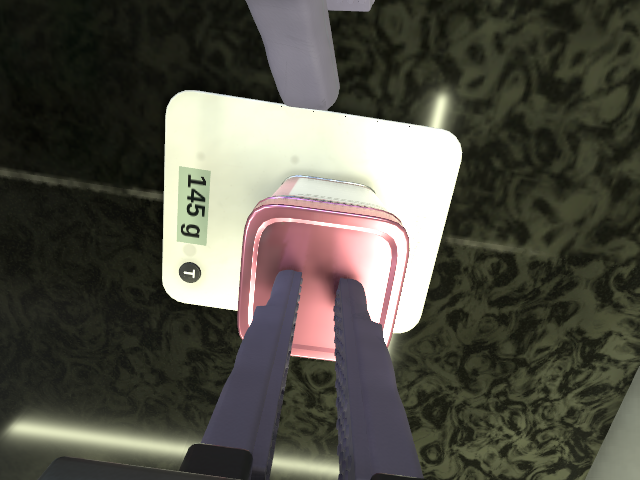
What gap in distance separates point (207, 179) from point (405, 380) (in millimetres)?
255

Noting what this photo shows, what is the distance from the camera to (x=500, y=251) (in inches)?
11.82

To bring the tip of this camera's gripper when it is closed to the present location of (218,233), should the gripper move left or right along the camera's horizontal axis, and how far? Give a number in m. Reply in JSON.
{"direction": "left", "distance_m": 0.080}

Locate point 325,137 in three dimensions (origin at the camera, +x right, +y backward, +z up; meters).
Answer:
(0.004, -0.260, 0.075)

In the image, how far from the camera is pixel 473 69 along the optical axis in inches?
10.27

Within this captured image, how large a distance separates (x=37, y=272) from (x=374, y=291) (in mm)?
314

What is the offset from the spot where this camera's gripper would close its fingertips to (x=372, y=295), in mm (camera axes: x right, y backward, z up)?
(25, -1, -2)

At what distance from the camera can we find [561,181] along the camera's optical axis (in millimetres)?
282

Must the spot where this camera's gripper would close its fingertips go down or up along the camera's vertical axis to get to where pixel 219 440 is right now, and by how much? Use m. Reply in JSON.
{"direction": "down", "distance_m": 0.017}

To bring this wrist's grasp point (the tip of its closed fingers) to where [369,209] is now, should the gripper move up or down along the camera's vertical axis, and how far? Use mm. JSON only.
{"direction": "up", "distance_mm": 38}

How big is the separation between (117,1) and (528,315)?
41.1 cm

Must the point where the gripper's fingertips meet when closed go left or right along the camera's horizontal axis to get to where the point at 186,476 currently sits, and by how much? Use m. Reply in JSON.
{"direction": "left", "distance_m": 0.020}

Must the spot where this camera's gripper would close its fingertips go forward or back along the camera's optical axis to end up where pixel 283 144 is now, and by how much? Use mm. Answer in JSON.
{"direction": "forward", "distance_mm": 95}

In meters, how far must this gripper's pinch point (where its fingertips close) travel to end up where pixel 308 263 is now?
0.014

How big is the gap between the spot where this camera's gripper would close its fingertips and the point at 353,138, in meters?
0.137

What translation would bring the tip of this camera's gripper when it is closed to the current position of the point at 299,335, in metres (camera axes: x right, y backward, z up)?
(-0.009, -0.008, -0.023)

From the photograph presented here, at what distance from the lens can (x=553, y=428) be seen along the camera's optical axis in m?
0.351

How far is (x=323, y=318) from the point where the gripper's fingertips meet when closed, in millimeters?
15

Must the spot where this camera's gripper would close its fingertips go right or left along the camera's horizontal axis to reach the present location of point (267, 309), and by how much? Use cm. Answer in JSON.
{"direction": "left", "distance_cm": 1.8}

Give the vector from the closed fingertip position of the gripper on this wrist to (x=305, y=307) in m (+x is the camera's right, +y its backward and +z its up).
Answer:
(-0.006, -0.004, -0.008)
